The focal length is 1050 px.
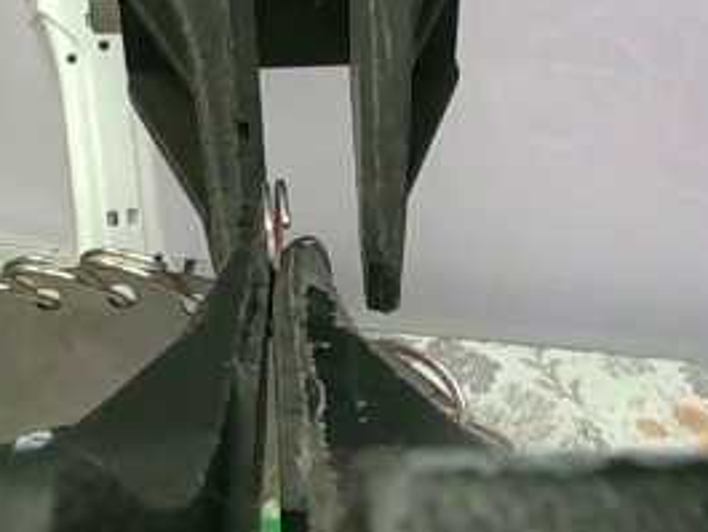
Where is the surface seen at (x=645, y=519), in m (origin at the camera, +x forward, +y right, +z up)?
(0.035, 0.009, -0.008)

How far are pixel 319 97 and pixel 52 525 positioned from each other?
0.80m

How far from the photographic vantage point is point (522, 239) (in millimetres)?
891

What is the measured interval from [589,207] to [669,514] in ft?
2.83

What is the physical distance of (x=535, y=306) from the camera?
925 mm

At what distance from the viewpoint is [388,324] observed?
0.91 metres

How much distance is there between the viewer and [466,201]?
2.862 feet

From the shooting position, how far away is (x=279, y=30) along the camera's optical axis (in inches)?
8.64

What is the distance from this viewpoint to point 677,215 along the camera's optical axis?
880mm

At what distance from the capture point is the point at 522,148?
847 mm

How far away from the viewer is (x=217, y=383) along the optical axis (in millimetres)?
94

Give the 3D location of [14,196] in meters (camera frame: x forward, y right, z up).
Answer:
(0.867, -0.287, 0.058)

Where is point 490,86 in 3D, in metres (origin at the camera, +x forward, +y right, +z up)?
(0.818, 0.106, 0.141)

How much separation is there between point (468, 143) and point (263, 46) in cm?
63.4

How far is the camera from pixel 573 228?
0.89 m

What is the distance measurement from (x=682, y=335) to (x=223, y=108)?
0.84 meters

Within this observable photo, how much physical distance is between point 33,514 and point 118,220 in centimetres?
51.7
